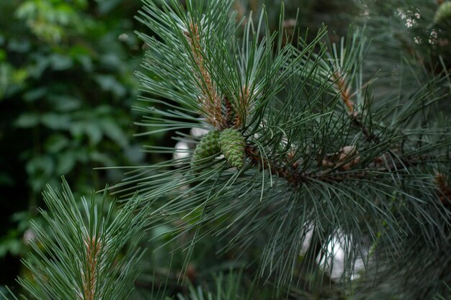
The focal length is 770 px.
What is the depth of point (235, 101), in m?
1.014
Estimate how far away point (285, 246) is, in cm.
117.0
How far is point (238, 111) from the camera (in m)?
1.018
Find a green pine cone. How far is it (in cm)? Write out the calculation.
Location: (233, 147)
Opposite edges: (227, 129), (240, 168)
Size in the image = sqrt((240 - 227)^2 + (168 - 129)^2) = 41 px
Actual size: about 5.2 cm
Depth = focal length * actual size / size in the image = 770 * 5.2 / 41 = 97.7 cm
